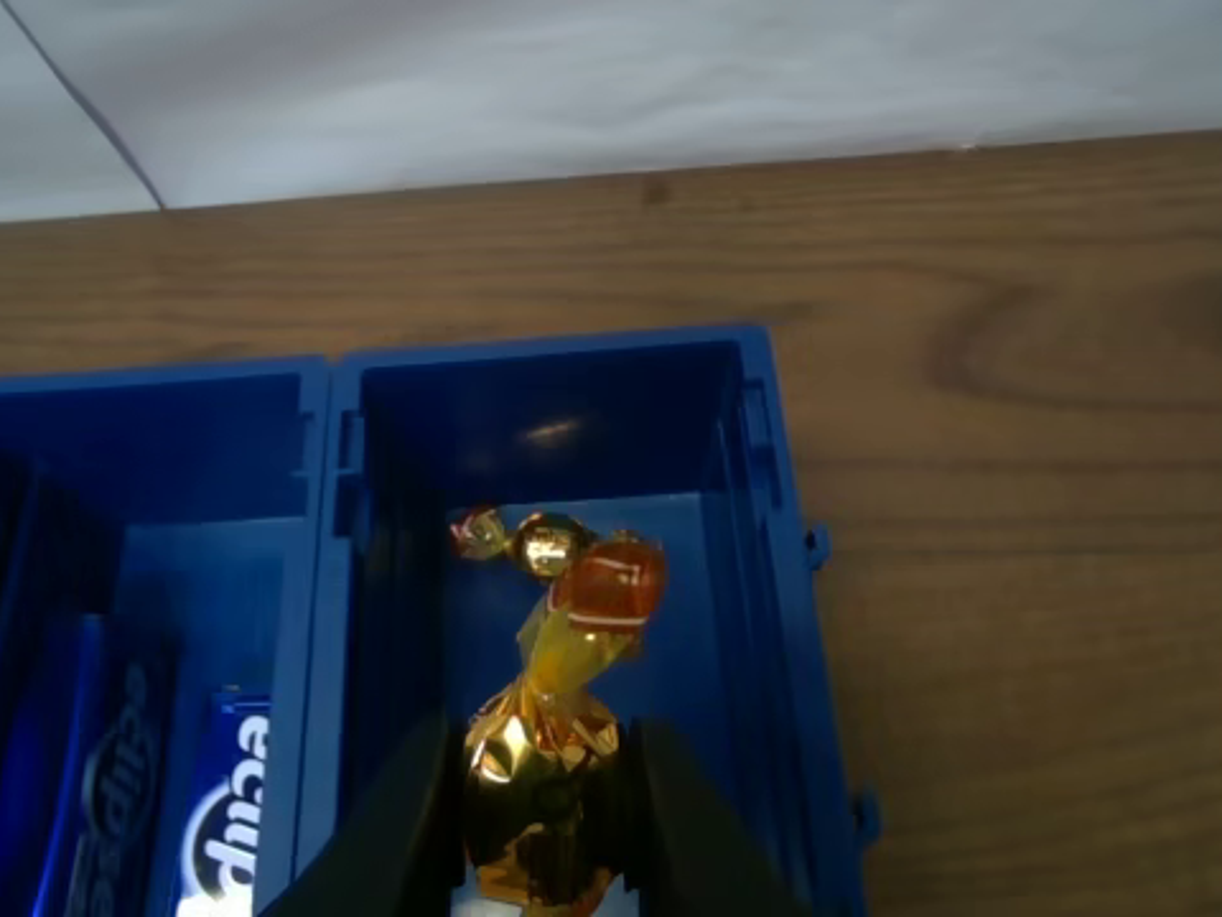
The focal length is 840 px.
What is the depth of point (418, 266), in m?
0.305
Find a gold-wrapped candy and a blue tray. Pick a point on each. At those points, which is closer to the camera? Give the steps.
Gold-wrapped candy: at (543, 737), depth ≈ 8.4 cm
Blue tray: at (614, 429), depth ≈ 21.9 cm
Compare the depths: 8.4 < 21.9
Answer: gold-wrapped candy
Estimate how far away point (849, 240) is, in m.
0.301
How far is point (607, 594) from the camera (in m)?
0.081
